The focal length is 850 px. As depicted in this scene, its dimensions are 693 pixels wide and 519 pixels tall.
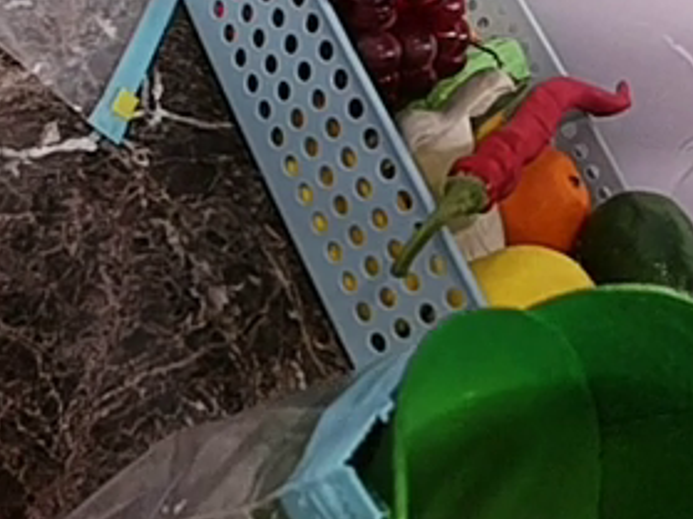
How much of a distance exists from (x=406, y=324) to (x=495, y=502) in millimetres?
233

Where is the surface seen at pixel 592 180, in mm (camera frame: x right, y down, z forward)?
(146, -48, 494)

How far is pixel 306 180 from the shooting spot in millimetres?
377

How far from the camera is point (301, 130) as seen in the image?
0.373 meters

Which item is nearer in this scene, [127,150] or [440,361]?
[440,361]

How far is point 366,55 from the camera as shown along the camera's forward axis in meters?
0.347

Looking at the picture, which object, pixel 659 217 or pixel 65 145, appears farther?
pixel 659 217

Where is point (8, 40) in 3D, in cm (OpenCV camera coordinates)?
(-13.8, -8.9, 32.2)

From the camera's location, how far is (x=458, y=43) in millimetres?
378

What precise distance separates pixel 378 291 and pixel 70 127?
14.6cm

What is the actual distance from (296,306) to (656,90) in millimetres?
473

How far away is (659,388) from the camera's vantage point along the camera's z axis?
0.406 ft

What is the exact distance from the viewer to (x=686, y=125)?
704 mm

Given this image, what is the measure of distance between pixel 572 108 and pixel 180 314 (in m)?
0.275

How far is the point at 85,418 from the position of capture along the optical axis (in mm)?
283

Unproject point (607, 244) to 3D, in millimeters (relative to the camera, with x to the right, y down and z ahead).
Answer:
(136, -8, 430)

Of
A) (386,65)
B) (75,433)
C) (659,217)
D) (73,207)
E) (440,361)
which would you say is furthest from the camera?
(659,217)

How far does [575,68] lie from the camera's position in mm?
740

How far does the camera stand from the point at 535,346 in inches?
4.85

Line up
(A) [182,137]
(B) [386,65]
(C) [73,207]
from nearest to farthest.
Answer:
(C) [73,207] < (B) [386,65] < (A) [182,137]

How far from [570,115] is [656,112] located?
0.269 metres

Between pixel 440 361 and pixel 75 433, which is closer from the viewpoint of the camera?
pixel 440 361

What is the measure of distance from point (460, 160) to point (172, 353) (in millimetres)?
139
